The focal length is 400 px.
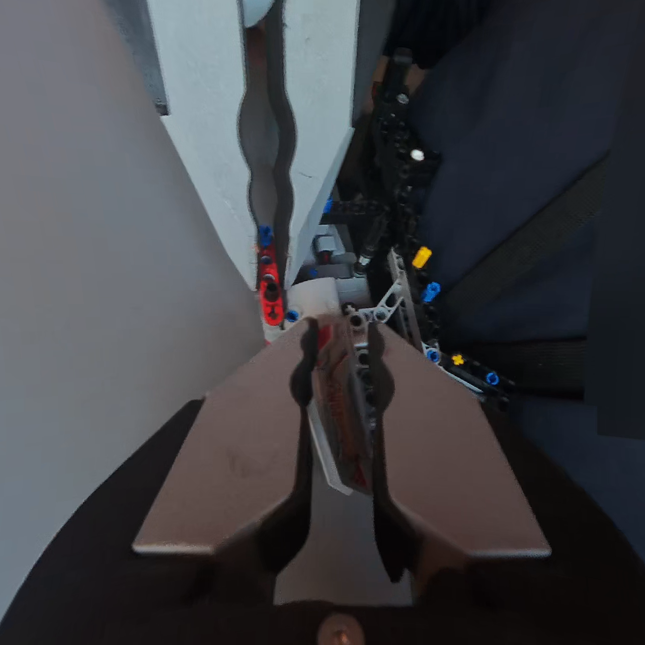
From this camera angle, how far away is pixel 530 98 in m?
0.180

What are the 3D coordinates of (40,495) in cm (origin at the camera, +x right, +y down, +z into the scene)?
(-9.4, 6.0, 13.5)

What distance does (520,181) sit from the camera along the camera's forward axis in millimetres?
179

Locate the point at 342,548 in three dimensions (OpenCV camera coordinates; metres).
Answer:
(0.010, 0.104, 0.170)

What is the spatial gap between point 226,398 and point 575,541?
0.245 feet

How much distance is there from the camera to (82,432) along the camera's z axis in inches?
5.83

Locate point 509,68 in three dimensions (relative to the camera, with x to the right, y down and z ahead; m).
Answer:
(0.086, -0.113, 0.190)

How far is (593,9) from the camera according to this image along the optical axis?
0.170 meters

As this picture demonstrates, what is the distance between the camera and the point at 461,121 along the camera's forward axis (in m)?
0.207

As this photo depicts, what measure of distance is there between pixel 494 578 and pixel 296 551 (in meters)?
0.036

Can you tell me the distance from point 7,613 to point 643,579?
0.092m

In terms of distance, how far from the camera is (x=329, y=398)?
0.486ft

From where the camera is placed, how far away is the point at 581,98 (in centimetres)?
16.4

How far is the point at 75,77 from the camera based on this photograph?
0.210 m

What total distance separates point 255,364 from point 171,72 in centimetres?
9.1

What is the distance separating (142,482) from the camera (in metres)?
0.074
